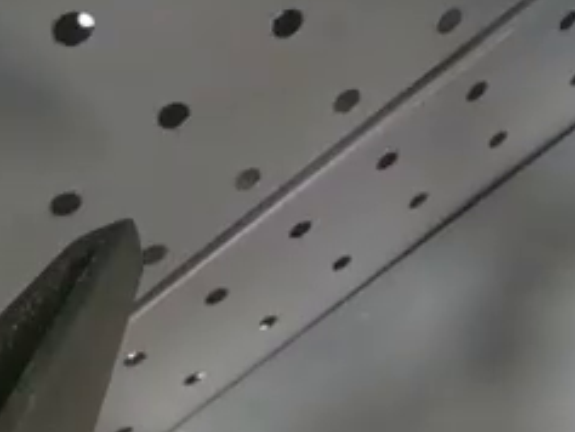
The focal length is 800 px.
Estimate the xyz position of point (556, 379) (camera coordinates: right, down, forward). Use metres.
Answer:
(0.065, 0.039, 0.184)

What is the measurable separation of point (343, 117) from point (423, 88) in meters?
0.018

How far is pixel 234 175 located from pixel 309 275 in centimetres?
4.7

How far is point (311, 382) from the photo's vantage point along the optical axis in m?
0.209

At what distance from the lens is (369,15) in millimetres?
142

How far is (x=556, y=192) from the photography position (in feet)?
0.652

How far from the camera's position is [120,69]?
128 millimetres

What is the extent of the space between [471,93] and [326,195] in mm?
38

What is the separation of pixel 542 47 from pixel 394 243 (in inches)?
2.39

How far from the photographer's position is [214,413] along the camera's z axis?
217 mm

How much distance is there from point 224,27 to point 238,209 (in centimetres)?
4.4

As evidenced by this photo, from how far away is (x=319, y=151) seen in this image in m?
0.162

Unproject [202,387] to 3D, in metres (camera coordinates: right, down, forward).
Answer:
(-0.022, 0.045, 0.211)

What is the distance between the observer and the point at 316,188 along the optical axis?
0.171 metres

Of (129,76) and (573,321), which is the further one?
(573,321)

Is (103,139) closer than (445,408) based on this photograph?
Yes

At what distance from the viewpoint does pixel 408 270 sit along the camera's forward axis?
0.208 m

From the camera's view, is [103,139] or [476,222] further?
[476,222]

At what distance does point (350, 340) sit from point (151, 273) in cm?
6.4

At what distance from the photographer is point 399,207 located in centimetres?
19.1

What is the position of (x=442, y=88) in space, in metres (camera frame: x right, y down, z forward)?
(0.032, -0.026, 0.165)
